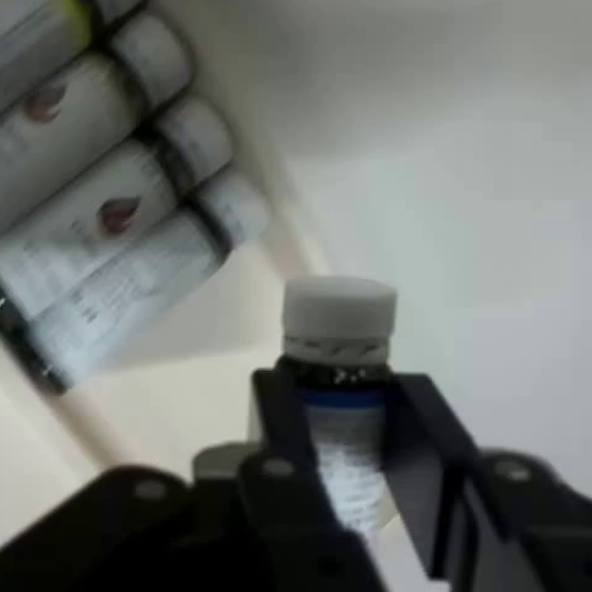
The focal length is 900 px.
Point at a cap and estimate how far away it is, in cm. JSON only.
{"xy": [340, 310], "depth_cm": 17.4}
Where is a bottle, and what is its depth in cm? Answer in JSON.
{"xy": [346, 444], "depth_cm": 16.8}
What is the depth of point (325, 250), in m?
0.30
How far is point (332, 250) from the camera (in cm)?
30.3
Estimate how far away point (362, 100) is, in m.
0.29
